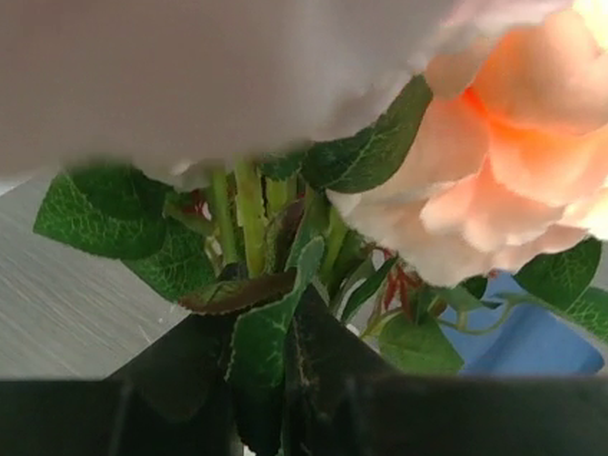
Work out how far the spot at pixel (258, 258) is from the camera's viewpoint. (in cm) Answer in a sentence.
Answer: The estimated depth of the spot at pixel (258, 258) from the camera is 12.9 cm.
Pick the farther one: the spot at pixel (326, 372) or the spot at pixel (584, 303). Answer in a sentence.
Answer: From the camera's viewpoint, the farther of the spot at pixel (326, 372) and the spot at pixel (584, 303) is the spot at pixel (584, 303).
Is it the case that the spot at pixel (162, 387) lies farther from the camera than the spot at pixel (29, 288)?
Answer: no
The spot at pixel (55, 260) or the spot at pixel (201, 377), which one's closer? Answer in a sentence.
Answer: Of the spot at pixel (201, 377) and the spot at pixel (55, 260), the lower depth value goes to the spot at pixel (201, 377).
